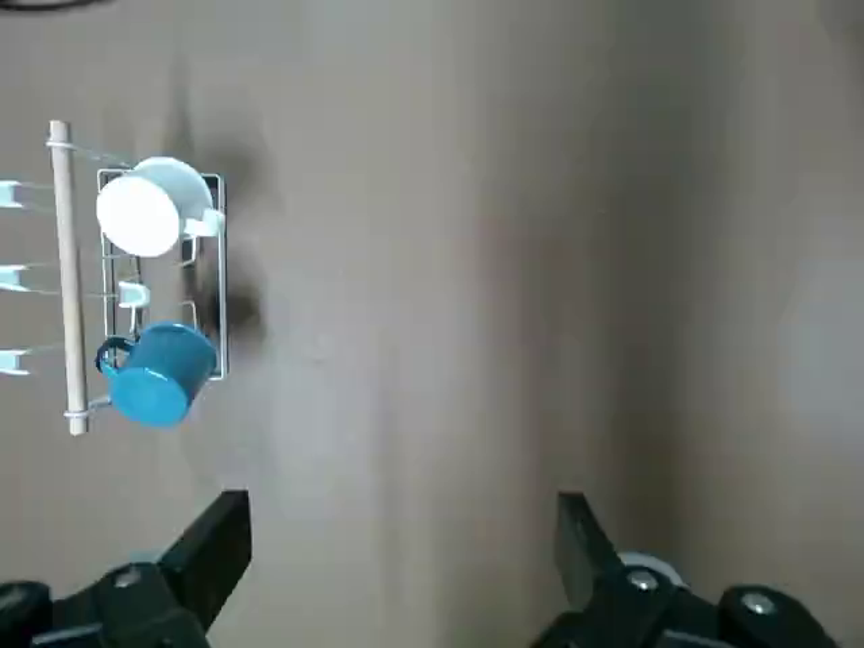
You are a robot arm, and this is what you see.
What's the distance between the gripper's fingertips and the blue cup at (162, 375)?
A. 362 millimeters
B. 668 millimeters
A

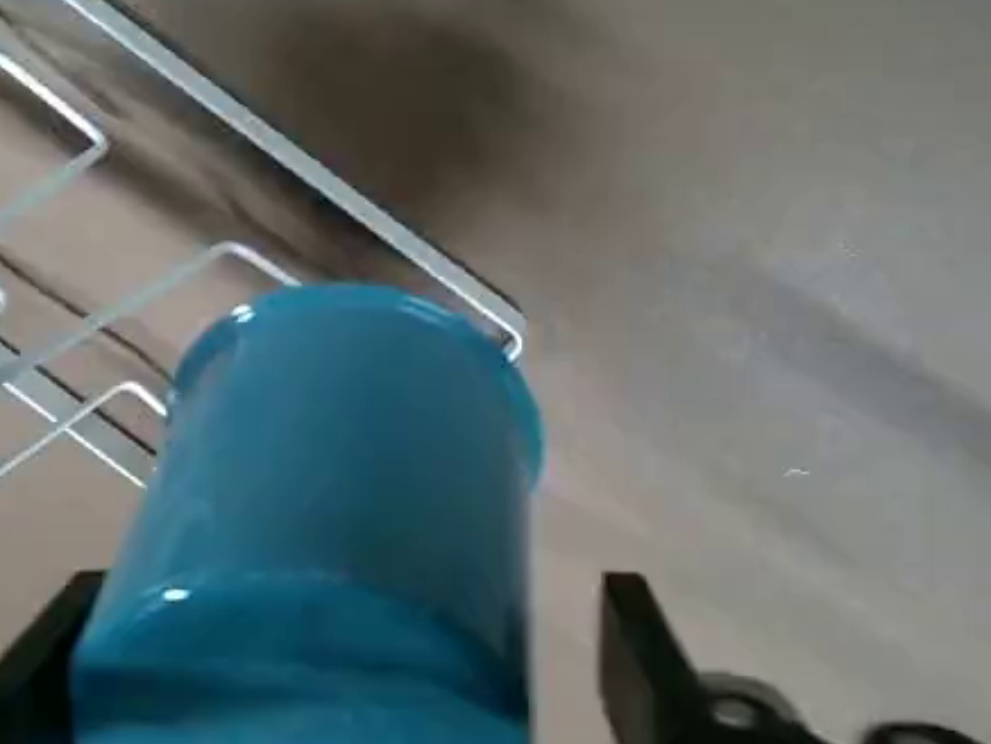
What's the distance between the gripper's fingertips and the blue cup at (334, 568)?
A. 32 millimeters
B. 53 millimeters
B

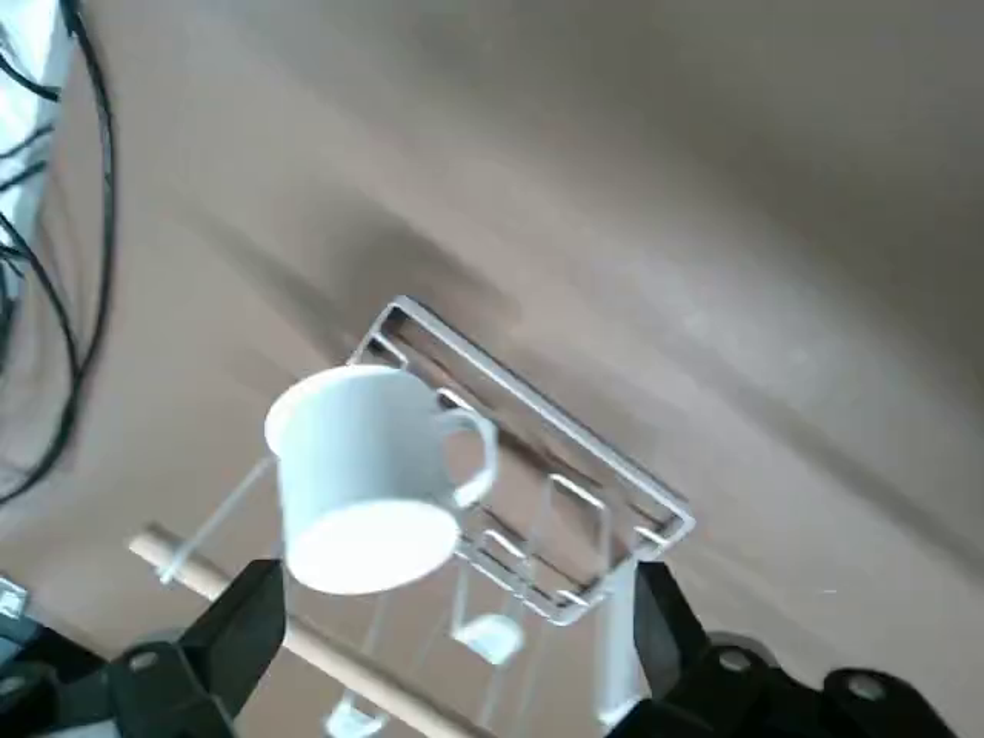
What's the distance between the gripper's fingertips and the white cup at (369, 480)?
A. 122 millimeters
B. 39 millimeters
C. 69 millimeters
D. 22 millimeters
C

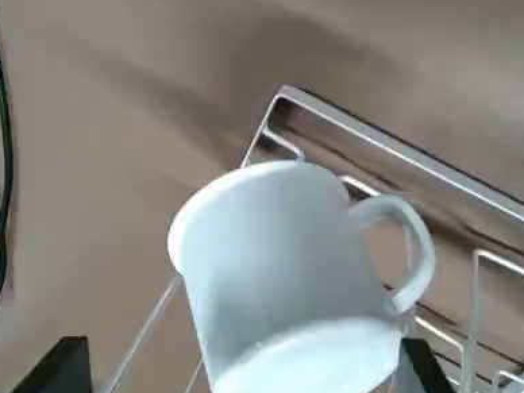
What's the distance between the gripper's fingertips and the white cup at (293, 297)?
20 millimeters

